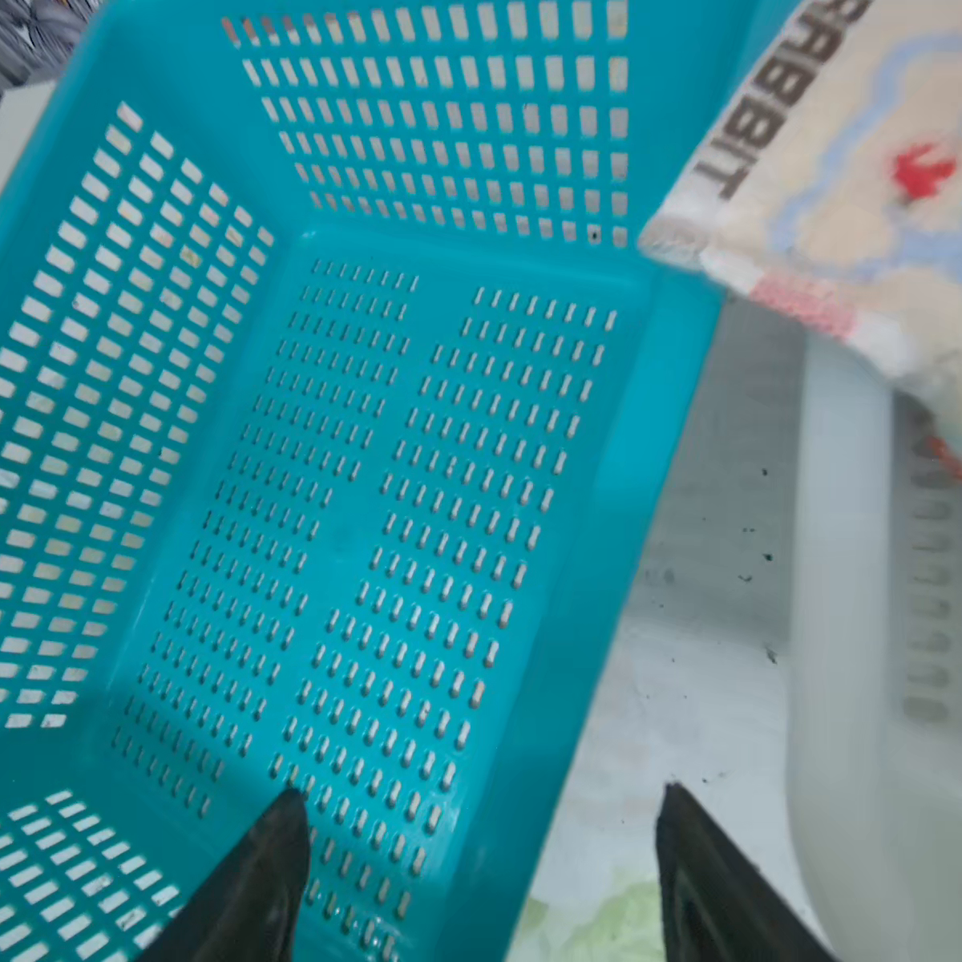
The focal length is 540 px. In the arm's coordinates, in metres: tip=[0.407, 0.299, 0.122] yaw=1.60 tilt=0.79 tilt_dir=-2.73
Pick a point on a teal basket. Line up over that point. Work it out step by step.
Teal basket: at (236, 535)
Where the gripper would land: (493, 804)
Gap right in the image: about -0.165 m
Gap up in the image: about 0.080 m
Image right, in the arm's axes = (cos(yaw), sin(yaw)) = (cos(1.60), sin(1.60)) = (-0.029, 1.000)
Image up, in the arm's axes = (-sin(yaw), cos(yaw)) = (-1.000, -0.029)
Move = gap right * image right + gap up * image up = -0.165 * (-0.029, 1.000) + 0.080 * (-1.000, -0.029) = (-0.075, -0.167) m
Target = tip + move = (0.407, 0.299) + (-0.075, -0.167) = (0.332, 0.132) m
Distance to move = sqrt((-0.075)^2 + (-0.167)^2) = 0.183 m
Lined up before the move (within 0.02 m)? 0.183 >= 0.02, so no
